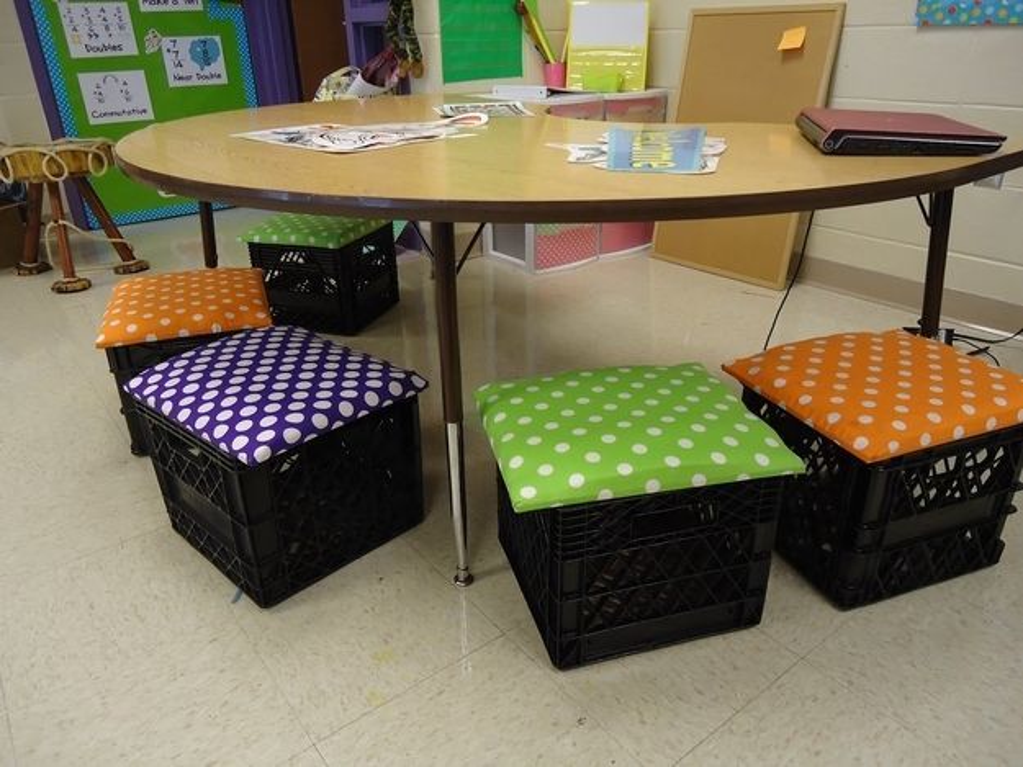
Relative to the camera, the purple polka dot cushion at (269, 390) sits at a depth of 131.3 centimeters.
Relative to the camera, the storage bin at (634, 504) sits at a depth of 116.1 centimeters.
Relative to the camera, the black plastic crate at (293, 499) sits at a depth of 132.7 centimeters.
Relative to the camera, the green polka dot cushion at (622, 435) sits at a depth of 117.6 centimeters.
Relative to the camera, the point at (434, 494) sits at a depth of 160.7 centimeters.
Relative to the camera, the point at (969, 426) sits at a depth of 122.8 centimeters.
